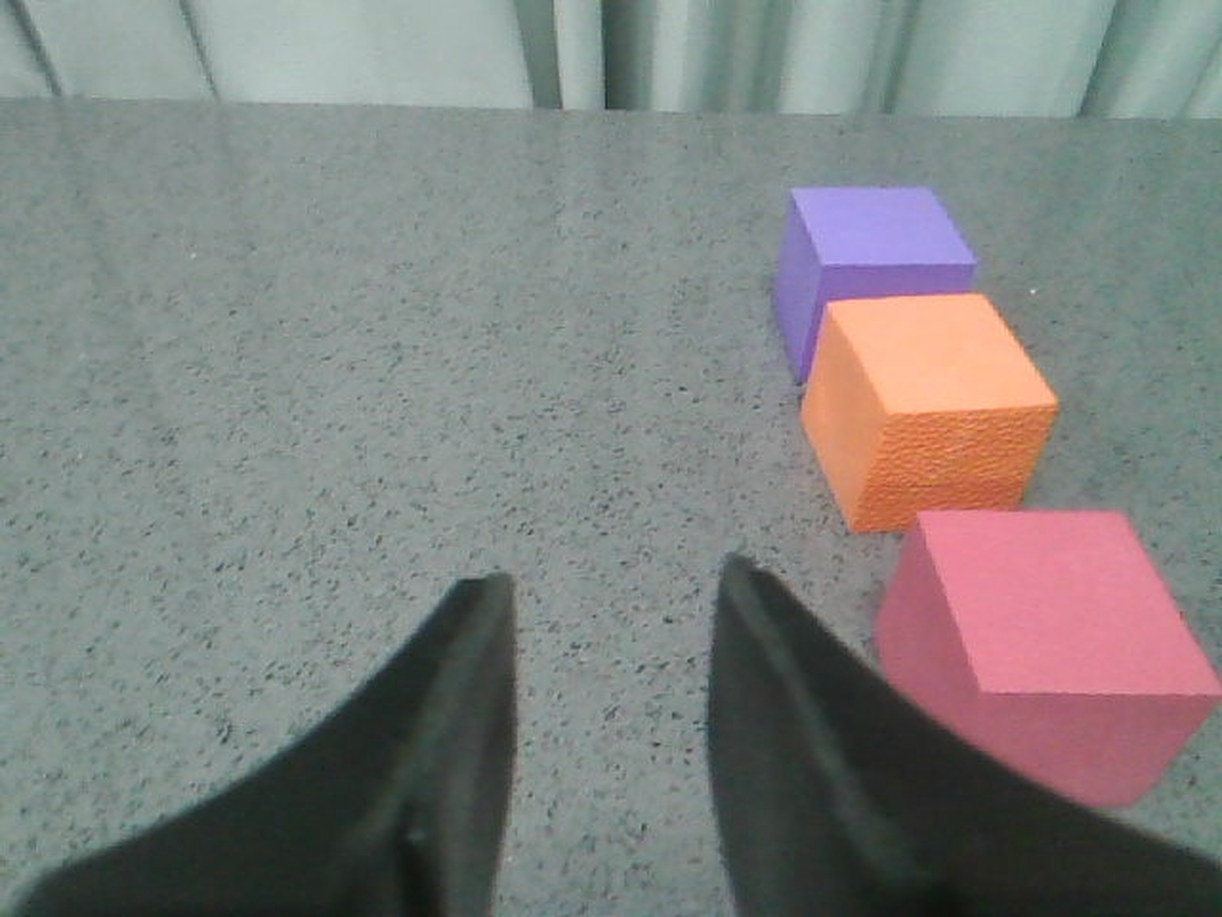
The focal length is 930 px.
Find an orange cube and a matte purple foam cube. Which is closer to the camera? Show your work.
Orange cube: pixel (927, 405), depth: about 29.9 cm
Matte purple foam cube: pixel (860, 243), depth: about 37.2 cm
Depths: 29.9 < 37.2
Closer: orange cube
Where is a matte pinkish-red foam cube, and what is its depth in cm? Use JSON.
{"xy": [1033, 629], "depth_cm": 23.6}
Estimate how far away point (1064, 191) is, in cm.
53.0
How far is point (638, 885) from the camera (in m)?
0.24
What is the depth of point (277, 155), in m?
0.54
